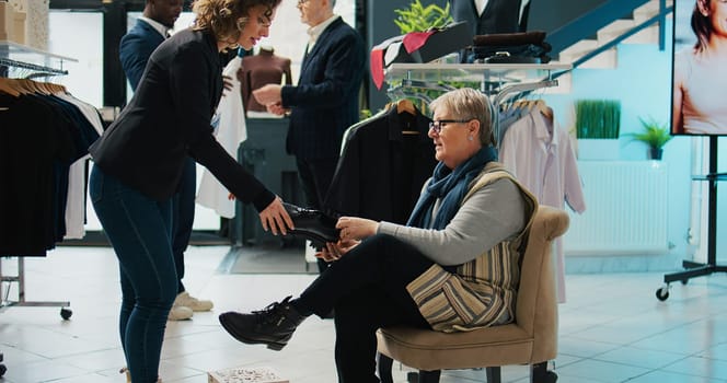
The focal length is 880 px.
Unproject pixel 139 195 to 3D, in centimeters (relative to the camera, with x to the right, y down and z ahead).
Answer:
(-63, 1, 245)

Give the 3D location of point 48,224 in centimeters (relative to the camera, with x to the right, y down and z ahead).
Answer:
(-145, 15, 403)

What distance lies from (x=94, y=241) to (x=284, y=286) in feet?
9.39

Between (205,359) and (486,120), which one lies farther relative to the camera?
(205,359)

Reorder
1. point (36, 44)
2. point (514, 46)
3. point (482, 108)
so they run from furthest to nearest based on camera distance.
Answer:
1. point (36, 44)
2. point (514, 46)
3. point (482, 108)

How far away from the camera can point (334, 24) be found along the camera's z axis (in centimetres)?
442

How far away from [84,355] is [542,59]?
2.28 m

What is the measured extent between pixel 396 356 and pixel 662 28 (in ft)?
16.6

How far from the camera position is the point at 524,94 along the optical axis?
3.96 metres

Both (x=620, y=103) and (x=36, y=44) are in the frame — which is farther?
(x=620, y=103)

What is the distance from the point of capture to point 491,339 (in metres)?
2.47

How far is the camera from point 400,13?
647 centimetres

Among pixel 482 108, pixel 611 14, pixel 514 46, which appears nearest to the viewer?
pixel 482 108

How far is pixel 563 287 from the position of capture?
3.67 metres

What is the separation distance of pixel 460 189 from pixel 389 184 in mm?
947

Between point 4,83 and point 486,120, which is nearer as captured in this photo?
point 486,120

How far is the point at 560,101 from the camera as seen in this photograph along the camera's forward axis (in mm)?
6562

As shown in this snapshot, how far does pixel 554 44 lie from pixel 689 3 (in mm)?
1062

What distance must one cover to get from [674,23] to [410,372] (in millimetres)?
3542

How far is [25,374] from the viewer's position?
342 centimetres

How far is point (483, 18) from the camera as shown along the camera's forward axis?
3891 millimetres

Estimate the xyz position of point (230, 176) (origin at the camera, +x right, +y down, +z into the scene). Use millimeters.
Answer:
(-368, -41, 2422)

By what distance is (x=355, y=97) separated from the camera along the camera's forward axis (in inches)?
178
